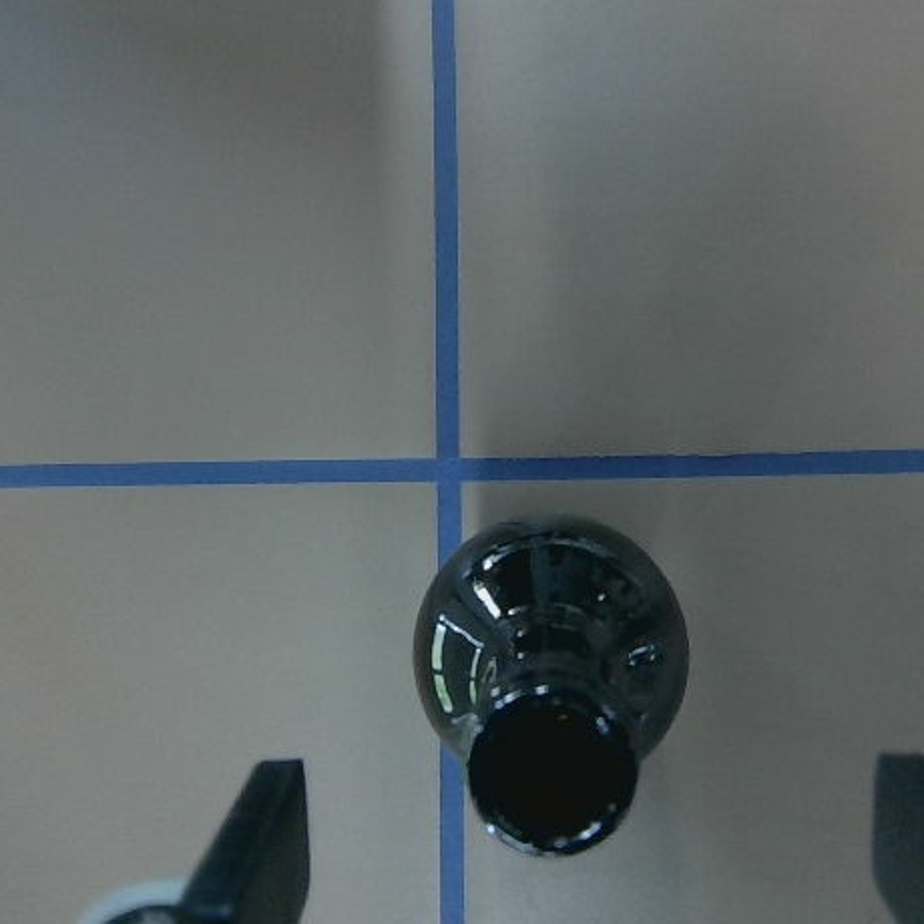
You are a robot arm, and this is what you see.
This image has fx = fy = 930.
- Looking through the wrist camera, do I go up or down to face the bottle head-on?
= up
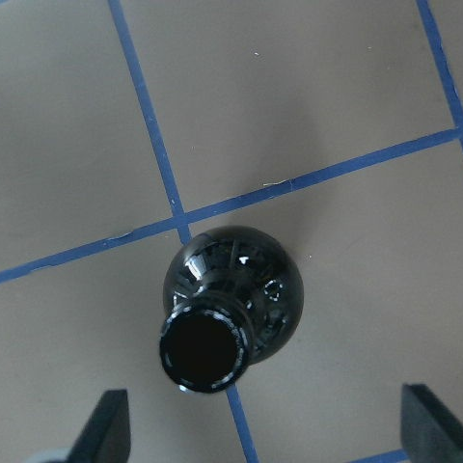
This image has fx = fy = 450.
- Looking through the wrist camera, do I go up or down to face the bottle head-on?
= up
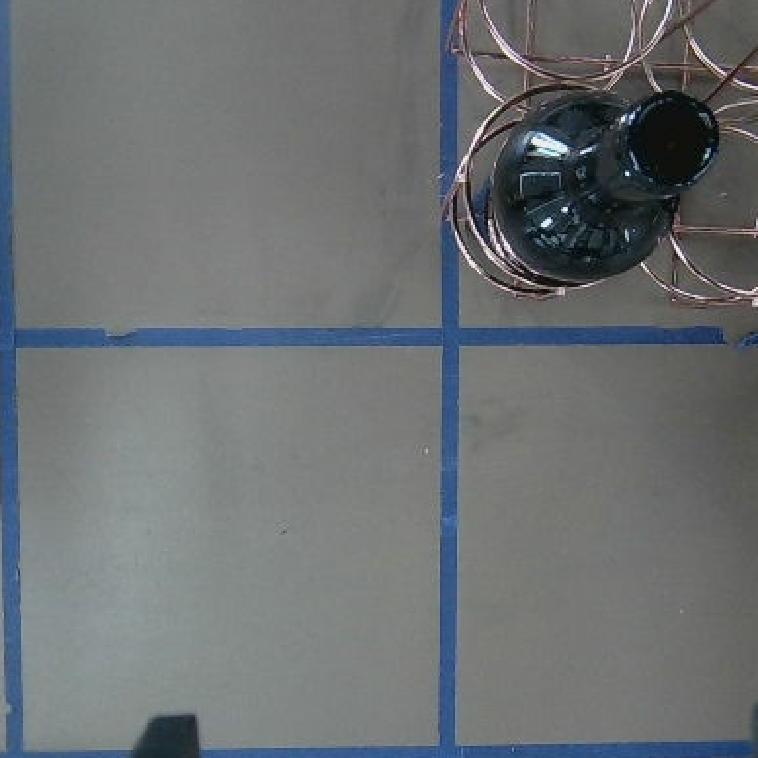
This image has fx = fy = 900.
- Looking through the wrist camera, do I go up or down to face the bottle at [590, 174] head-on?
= up
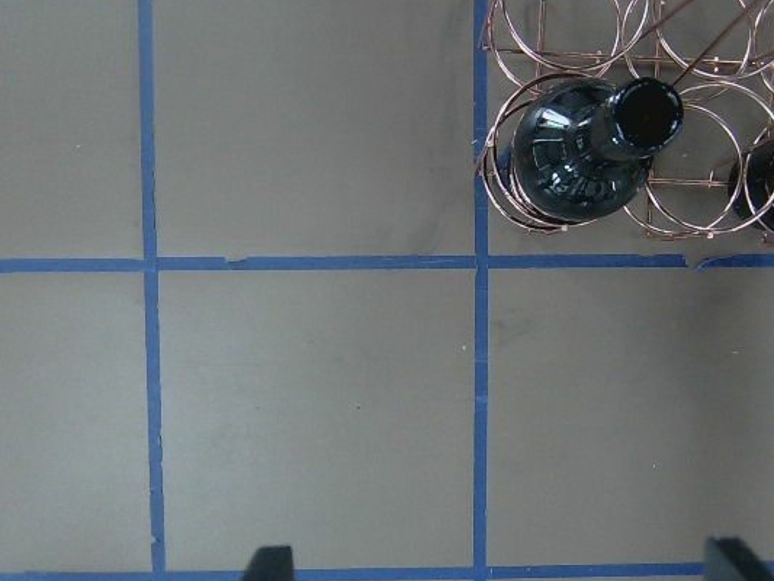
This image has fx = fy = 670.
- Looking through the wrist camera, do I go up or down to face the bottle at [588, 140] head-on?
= up
